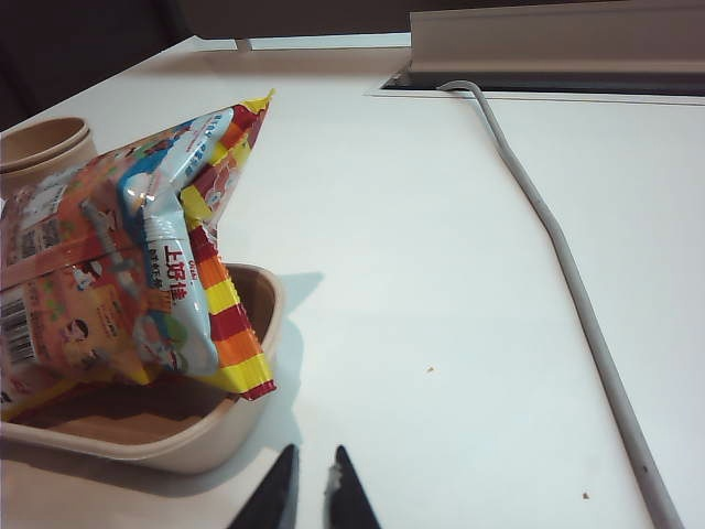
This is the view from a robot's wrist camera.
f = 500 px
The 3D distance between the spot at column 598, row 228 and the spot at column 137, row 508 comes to 0.298 m.
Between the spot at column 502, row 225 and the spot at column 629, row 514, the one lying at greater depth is the spot at column 502, row 225.
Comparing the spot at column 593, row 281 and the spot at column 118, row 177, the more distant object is the spot at column 593, row 281.
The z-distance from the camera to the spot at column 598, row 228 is 0.318 m.
